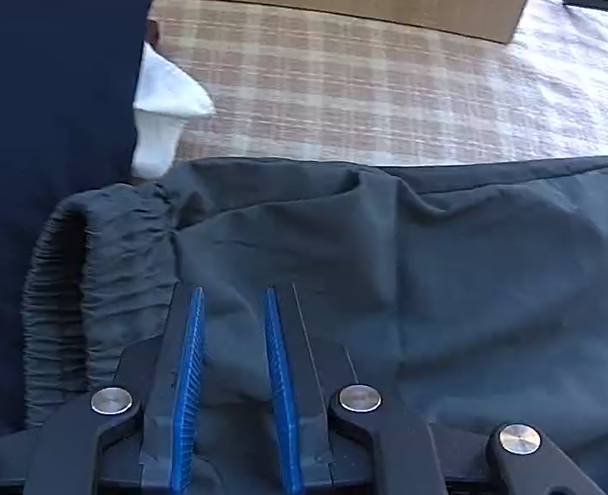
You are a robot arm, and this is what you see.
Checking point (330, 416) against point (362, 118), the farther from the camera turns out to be point (362, 118).
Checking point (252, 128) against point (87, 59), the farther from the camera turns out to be point (252, 128).
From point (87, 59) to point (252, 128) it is 144 mm.
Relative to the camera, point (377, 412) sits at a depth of 78 mm.
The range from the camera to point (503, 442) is 72 mm.
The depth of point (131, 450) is 70 mm.
